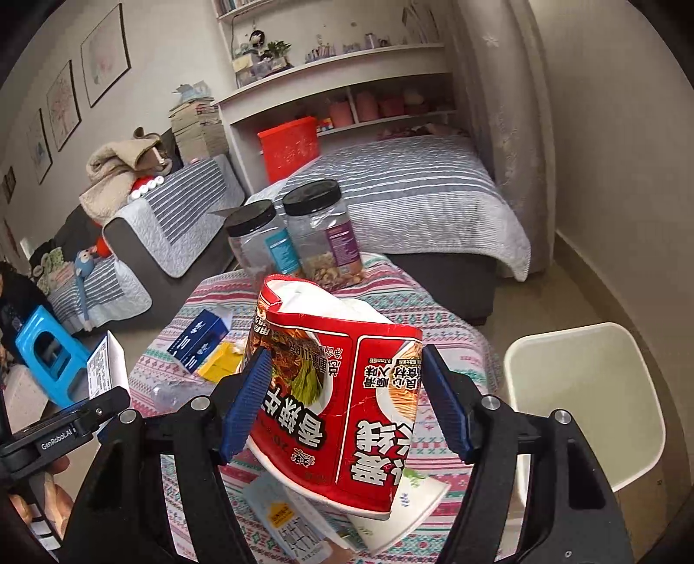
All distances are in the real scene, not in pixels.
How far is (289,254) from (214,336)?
186 mm

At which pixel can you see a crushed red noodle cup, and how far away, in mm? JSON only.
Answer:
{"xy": [334, 391], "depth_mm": 99}

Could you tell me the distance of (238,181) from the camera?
128.1 cm

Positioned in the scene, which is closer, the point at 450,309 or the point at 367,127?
the point at 450,309

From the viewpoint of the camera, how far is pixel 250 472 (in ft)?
0.76

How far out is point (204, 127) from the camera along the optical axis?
3.208ft

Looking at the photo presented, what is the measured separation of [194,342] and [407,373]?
0.38 m

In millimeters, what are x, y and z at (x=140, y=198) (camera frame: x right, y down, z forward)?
(-709, -292, 676)

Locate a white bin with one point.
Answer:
(586,391)

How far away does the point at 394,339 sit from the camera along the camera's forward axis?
0.327 feet

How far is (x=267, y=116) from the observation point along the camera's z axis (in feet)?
3.63

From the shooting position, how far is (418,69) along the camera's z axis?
0.71 meters

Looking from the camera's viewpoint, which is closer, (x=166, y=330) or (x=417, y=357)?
(x=417, y=357)

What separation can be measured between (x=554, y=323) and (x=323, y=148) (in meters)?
1.24

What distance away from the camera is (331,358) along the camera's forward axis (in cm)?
10.2

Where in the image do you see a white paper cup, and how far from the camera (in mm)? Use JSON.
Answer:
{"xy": [404, 508], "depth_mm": 141}

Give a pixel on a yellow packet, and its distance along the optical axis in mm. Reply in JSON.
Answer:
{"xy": [221, 360], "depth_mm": 364}

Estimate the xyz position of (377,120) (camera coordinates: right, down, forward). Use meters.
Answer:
(0.133, -0.738, 1.047)

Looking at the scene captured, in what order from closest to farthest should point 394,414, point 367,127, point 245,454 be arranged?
point 394,414, point 245,454, point 367,127

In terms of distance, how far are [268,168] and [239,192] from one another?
64.1cm

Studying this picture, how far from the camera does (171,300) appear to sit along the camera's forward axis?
0.80 m
